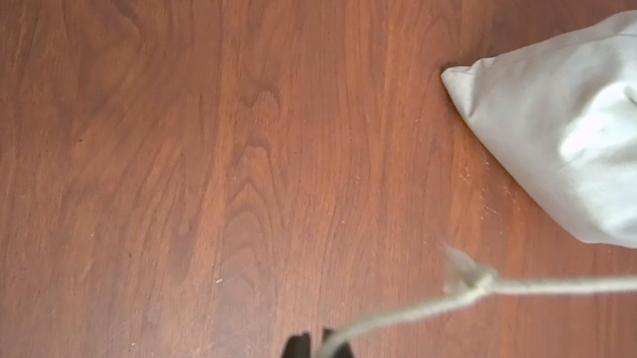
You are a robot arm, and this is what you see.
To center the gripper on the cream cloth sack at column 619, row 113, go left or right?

Right

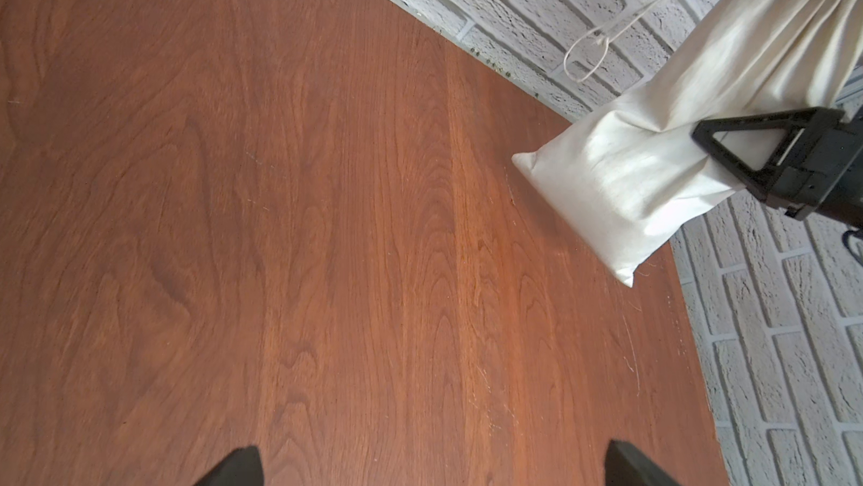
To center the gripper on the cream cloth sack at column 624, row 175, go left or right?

Right

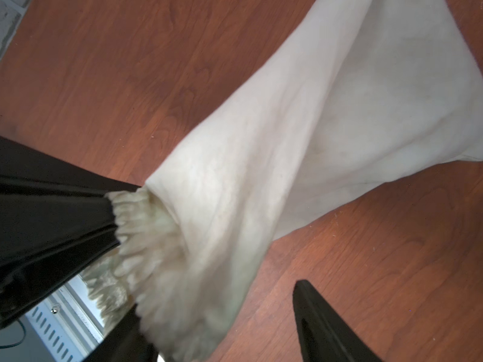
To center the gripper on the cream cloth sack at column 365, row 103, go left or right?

Right

